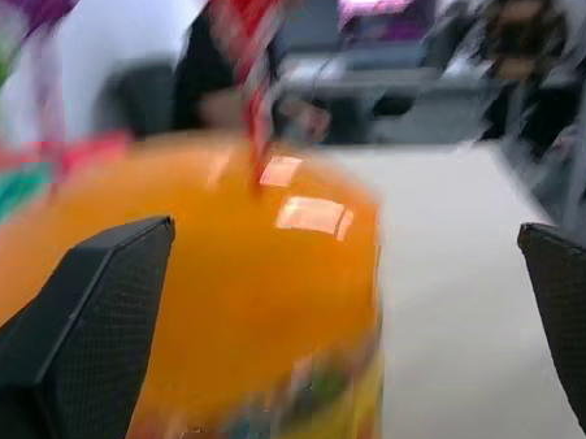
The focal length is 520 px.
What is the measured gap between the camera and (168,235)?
0.329 feet

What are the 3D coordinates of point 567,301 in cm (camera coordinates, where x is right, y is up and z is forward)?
(4.6, -1.4, 8.4)

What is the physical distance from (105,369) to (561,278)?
7.4cm

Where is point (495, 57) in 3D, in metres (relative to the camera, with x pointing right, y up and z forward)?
(0.124, 0.099, 0.306)

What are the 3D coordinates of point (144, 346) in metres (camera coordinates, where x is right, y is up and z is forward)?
(-0.025, -0.022, 0.089)

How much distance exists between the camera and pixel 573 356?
0.082m

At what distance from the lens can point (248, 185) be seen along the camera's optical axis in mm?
135

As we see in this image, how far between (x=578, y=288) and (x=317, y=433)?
73 millimetres

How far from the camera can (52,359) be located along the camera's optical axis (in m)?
0.059

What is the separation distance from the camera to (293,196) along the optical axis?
134 millimetres

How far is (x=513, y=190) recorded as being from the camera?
0.656 meters

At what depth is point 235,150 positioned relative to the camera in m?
0.151

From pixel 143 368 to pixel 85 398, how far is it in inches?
0.94

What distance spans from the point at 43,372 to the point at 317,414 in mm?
80

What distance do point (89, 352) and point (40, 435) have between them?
0.42 inches

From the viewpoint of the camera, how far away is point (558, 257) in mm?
88

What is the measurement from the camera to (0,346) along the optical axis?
0.062 meters

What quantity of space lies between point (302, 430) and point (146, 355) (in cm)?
5.1
